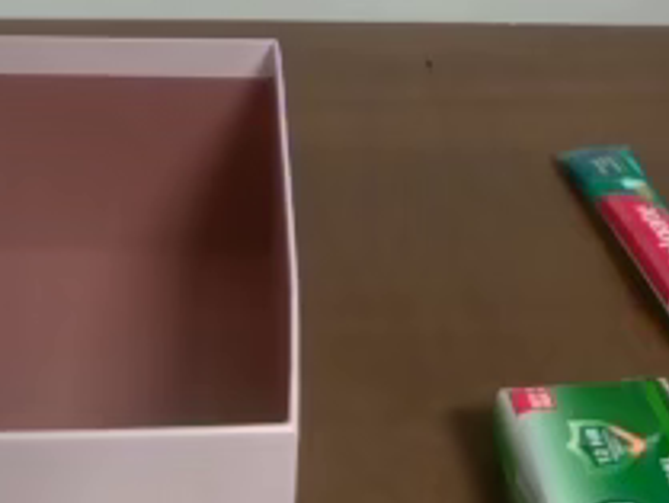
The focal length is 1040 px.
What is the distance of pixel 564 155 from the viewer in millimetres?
489

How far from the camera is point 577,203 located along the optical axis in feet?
1.534

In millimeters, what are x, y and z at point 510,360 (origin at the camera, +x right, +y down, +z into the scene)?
(62, 38, 379)

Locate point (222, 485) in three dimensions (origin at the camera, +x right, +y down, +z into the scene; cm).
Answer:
(-2.4, 4.9, 22.6)

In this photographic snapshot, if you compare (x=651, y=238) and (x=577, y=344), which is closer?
(x=577, y=344)

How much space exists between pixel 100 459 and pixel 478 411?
169mm

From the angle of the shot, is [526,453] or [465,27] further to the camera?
[465,27]

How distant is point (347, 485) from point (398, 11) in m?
0.371

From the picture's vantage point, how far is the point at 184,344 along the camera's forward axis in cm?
37.5

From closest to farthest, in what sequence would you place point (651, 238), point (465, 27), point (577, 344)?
point (577, 344) → point (651, 238) → point (465, 27)

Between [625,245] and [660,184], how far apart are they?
0.074m

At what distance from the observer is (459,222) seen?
450 mm

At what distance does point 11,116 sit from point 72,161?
2.9 centimetres

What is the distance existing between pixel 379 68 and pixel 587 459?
31.7cm

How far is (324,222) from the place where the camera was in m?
0.445

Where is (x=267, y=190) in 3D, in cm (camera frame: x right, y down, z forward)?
(-2.4, -2.2, 36.8)

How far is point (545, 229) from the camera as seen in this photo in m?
0.449

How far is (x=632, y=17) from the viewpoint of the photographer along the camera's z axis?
2.108 feet

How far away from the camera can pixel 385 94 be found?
0.546 metres

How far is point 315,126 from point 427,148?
0.057 meters

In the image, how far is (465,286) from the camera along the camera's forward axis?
0.412 metres

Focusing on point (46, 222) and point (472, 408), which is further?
point (46, 222)

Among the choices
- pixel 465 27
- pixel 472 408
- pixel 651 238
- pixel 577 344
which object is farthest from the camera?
pixel 465 27
